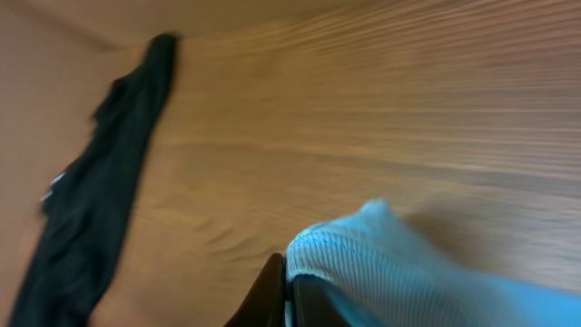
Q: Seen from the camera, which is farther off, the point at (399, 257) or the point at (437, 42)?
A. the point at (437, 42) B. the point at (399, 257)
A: A
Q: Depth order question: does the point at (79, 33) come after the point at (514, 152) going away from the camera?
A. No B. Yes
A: B
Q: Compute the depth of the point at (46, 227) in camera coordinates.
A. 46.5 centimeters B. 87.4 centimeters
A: A
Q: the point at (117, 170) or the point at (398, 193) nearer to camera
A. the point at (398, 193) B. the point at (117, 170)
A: A
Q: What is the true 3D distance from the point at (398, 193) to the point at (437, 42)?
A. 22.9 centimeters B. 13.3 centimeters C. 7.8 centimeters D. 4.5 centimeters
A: B
